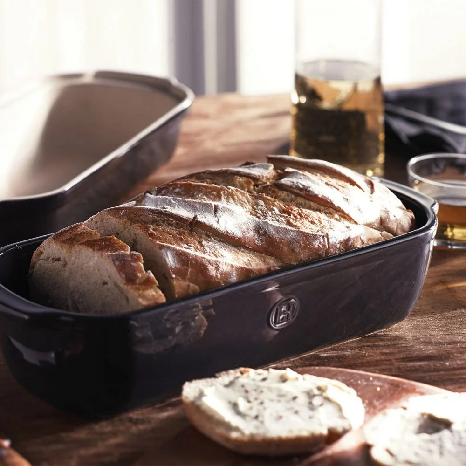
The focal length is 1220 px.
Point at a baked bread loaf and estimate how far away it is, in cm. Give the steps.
Position in the image: (234, 228)
Edges: (30, 273), (393, 195)
Size in pixels = √((393 - 30)² + (273 - 195)²) = 371 px
Physical size ≈ 23.1 cm
Depth = focal length × physical size / size in pixels = 1220 × 23.1 / 371 = 76.0 cm
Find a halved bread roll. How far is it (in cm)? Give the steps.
Position in the image: (272, 410)
Edges: (184, 406), (363, 414)
Size in pixels = √((363 - 184)² + (414 - 406)²) = 179 px
Physical size ≈ 10.0 cm
Depth = focal length × physical size / size in pixels = 1220 × 10.0 / 179 = 68.2 cm
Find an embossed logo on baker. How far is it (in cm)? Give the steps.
Position in the image: (283, 313)
Edges: (271, 326), (296, 299)
Size in pixels = √((296 - 271)² + (326 - 299)²) = 37 px
Physical size ≈ 2.2 cm
Depth = focal length × physical size / size in pixels = 1220 × 2.2 / 37 = 72.5 cm
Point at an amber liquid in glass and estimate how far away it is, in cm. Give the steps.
Position in the image: (338, 115)
Edges: (318, 61), (363, 174)
Size in pixels = √((363 - 318)² + (174 - 61)²) = 122 px
Physical size ≈ 10.7 cm
Depth = focal length × physical size / size in pixels = 1220 × 10.7 / 122 = 107.0 cm
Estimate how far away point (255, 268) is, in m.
0.73
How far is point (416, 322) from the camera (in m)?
0.83
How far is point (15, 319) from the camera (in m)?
0.68
